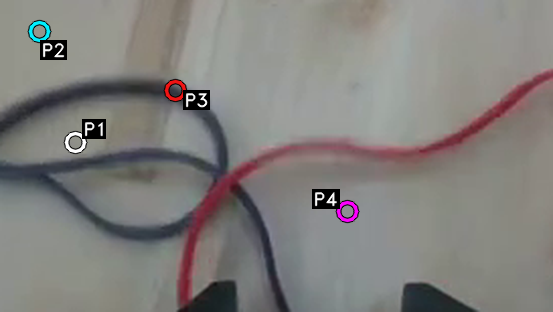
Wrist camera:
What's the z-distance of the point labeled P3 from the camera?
The camera is 12.4 cm from the point labeled P3.

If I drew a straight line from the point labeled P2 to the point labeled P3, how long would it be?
Close to 2.8 cm.

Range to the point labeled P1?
Close to 11.9 cm.

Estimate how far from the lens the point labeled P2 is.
It's 12.5 cm away.

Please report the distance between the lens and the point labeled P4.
About 12.0 cm.

